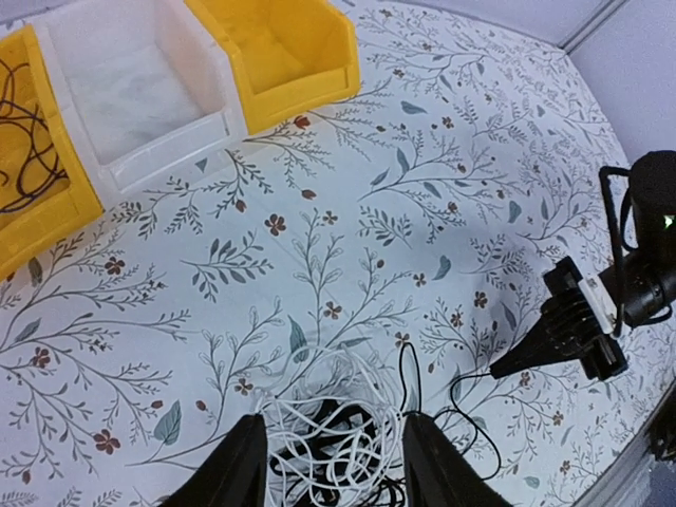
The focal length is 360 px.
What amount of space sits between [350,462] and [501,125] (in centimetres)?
41.6

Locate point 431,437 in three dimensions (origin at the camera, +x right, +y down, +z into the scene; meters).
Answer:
(0.024, 0.046, 0.078)

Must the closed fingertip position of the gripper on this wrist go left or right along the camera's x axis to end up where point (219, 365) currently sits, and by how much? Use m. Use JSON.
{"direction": "left", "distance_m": 0.080}

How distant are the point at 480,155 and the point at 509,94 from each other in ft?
0.536

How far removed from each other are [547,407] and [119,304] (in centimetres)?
40.2

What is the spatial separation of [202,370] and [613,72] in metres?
0.912

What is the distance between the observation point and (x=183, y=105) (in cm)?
28.0

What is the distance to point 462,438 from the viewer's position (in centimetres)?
26.8

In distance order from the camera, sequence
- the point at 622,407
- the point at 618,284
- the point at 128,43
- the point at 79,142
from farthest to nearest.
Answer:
1. the point at 622,407
2. the point at 128,43
3. the point at 618,284
4. the point at 79,142

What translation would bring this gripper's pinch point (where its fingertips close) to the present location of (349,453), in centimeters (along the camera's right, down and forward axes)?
(1.0, 9.0, 12.8)

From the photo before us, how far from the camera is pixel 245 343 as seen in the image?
243mm

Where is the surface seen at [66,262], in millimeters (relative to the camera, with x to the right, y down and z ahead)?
(-199, 10, 216)

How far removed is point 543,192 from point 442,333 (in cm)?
24.7

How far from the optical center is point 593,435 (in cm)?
31.5

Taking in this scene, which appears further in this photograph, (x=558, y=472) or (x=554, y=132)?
(x=554, y=132)

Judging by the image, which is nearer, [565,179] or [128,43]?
[128,43]

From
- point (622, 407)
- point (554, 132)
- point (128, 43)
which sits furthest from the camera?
point (554, 132)

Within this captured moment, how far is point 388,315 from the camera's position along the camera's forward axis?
11.13 inches

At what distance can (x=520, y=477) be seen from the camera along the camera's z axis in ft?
0.890

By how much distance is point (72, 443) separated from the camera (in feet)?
0.588

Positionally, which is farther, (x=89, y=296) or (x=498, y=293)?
(x=498, y=293)

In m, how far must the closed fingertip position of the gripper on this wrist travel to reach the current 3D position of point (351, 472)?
0.163

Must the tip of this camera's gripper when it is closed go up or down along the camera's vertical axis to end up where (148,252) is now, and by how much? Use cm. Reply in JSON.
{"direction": "up", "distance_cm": 4.9}

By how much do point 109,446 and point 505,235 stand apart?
0.402 m

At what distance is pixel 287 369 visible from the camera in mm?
246

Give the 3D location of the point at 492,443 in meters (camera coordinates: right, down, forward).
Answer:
(0.145, 0.178, 0.275)

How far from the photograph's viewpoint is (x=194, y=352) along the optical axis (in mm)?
230
